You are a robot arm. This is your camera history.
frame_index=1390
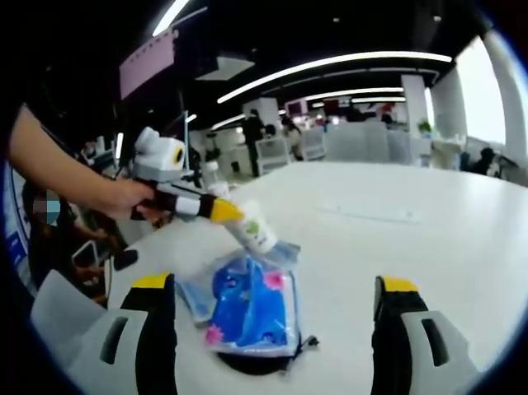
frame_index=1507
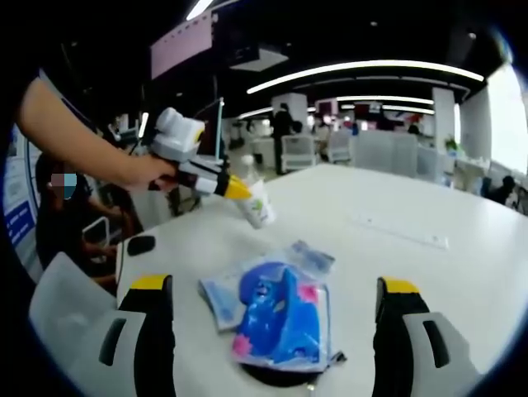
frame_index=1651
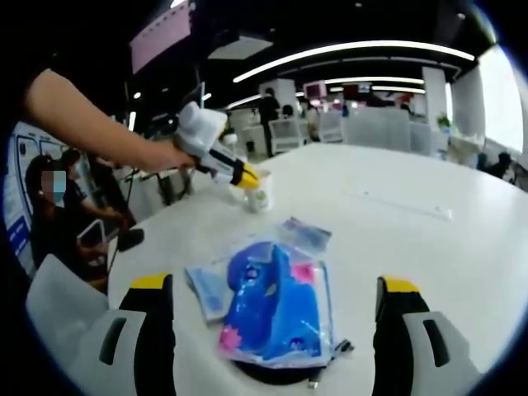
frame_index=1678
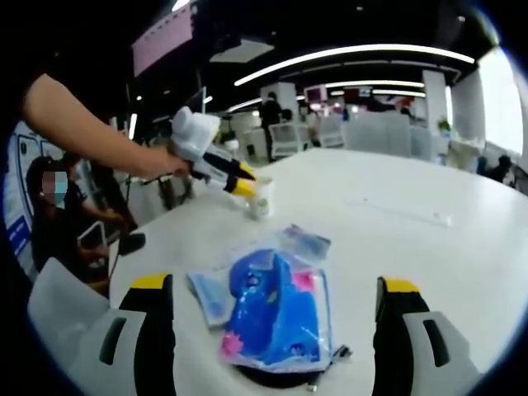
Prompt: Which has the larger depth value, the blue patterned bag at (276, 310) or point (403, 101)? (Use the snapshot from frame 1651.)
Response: Point (403, 101).

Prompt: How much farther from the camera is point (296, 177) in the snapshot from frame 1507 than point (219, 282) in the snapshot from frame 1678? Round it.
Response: 0.6 metres.

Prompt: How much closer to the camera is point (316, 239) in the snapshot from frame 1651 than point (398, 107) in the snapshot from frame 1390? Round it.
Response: 3.5 metres.

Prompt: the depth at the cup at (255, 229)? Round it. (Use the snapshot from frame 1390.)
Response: 0.3 metres.

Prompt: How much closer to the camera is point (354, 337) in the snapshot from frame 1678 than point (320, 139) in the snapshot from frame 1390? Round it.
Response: 2.8 metres.

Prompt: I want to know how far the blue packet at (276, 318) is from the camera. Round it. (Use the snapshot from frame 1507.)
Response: 0.2 metres.

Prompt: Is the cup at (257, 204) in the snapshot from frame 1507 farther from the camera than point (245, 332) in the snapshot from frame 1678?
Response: Yes.

